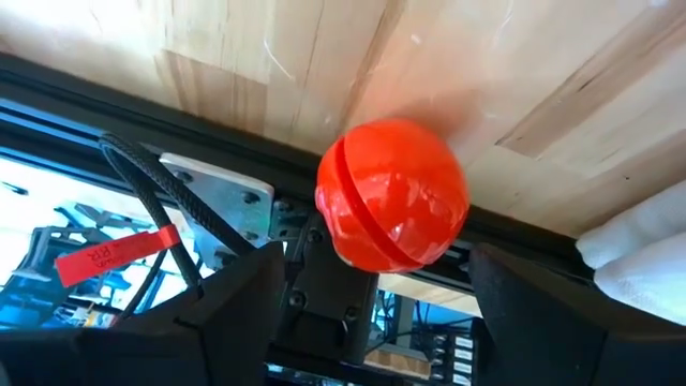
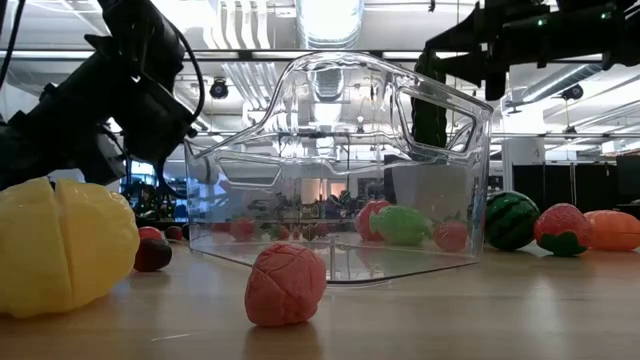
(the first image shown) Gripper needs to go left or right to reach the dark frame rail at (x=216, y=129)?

Left.

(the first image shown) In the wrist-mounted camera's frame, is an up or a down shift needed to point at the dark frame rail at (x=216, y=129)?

Up.

